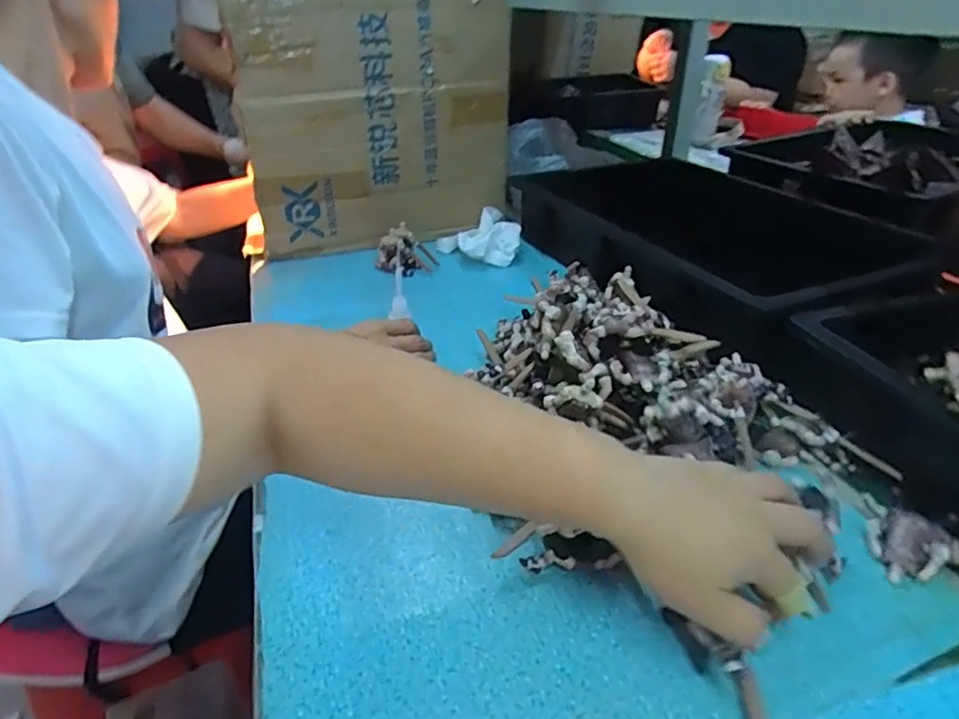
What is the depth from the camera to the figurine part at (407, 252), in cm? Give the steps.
Opposite edges: (391, 227), (430, 272)
Actual size across the line of sight ≈ 8.2 cm
Apparent size = √((430 − 391)² + (272 − 227)²) = 60 px
Focal length ≈ 590 px
Distance = focal length × actual size ÷ apparent size = 590 × 8.2 ÷ 60 = 80.6 cm
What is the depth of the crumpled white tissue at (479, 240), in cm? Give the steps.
Opposite edges: (435, 241), (521, 241)
Actual size across the line of sight ≈ 12.4 cm
Apparent size = 521 − 435 = 86 px
Distance = focal length × actual size ÷ apparent size = 590 × 12.4 ÷ 86 = 85.1 cm
